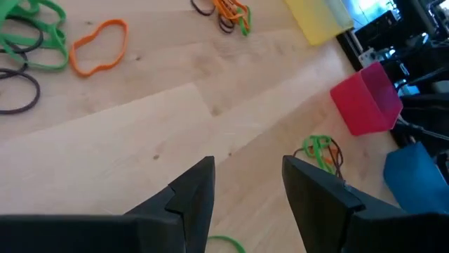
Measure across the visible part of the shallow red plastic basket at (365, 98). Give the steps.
Real span: about 12.0 cm
Opposite edges: (353, 74), (383, 130)
Span in the image = sqrt((383 - 353)^2 + (130 - 74)^2) = 64 px
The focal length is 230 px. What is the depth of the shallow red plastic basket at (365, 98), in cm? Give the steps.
Distance = focal length * real span / span in the image = 230 * 12.0 / 64 = 43.1 cm
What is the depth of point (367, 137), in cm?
51.0
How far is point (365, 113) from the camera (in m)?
0.433
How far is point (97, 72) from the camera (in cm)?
19.9
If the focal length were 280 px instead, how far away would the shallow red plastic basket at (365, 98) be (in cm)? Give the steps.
Distance = focal length * real span / span in the image = 280 * 12.0 / 64 = 52.5 cm
